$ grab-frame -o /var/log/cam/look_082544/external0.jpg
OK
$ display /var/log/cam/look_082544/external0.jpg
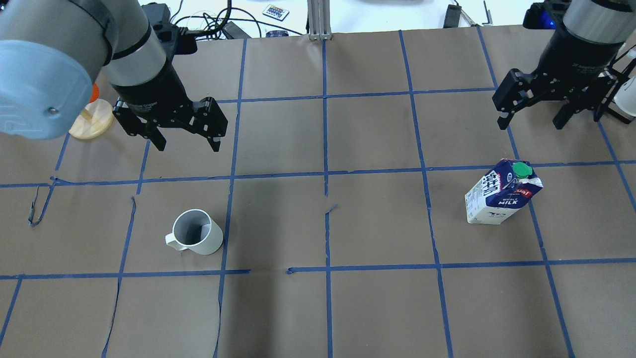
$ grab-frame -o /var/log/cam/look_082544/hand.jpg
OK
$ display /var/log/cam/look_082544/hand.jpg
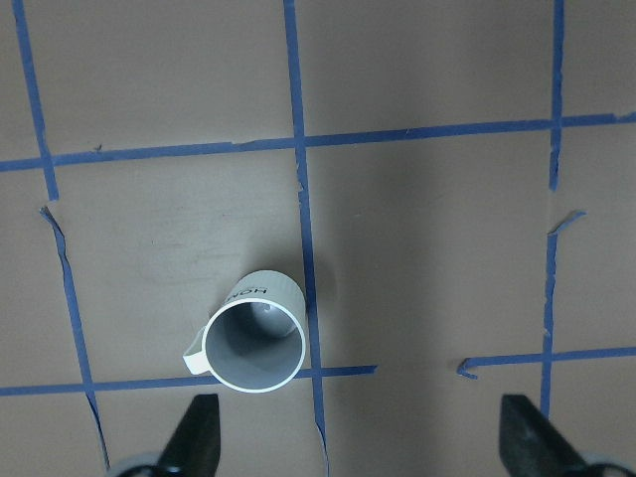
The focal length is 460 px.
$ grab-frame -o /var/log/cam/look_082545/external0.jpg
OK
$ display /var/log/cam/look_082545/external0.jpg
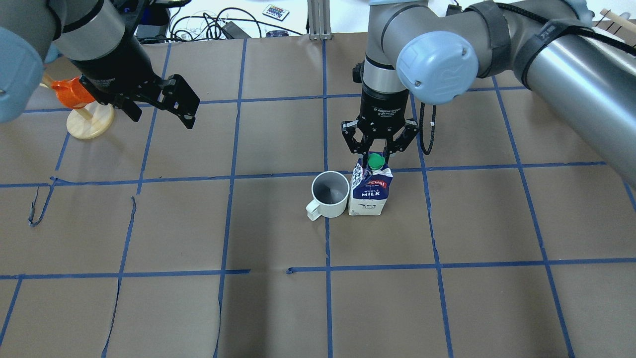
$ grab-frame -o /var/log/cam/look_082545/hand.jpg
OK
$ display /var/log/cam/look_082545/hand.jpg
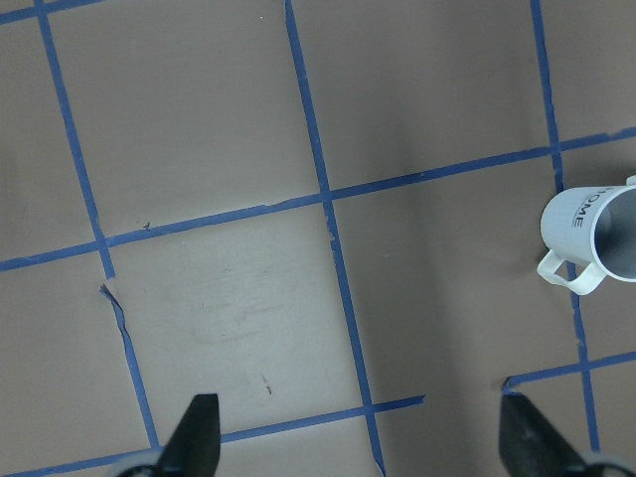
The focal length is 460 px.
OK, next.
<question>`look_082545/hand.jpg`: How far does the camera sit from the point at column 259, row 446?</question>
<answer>About 20.1 in.</answer>
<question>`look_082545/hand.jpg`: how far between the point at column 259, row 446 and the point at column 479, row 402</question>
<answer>About 9.7 in.</answer>
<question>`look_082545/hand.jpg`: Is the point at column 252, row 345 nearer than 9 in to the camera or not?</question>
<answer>No.</answer>
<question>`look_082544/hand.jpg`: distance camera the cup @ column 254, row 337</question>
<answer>About 18.4 in.</answer>
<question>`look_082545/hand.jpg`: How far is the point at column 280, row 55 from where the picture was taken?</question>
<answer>About 18.0 in.</answer>
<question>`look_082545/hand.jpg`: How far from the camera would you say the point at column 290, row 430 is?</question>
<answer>About 20.0 in.</answer>
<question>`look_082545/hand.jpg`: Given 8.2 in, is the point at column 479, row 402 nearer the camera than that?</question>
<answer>No.</answer>
